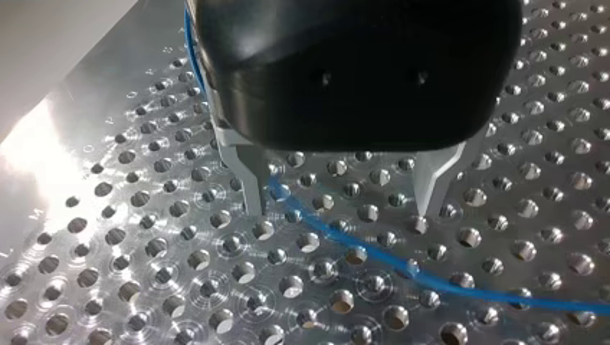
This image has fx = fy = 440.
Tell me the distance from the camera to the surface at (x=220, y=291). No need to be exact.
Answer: Approximately 169 millimeters.
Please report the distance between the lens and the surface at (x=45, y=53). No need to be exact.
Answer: Approximately 275 millimeters.
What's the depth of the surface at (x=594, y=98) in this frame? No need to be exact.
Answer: Approximately 210 millimeters.
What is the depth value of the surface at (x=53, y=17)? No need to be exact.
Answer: Approximately 299 millimeters.
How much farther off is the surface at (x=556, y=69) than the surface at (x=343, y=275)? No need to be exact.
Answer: Approximately 57 millimeters.
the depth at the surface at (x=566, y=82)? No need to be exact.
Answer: Approximately 218 millimeters.
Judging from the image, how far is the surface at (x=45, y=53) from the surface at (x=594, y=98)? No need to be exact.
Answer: Approximately 312 millimeters.
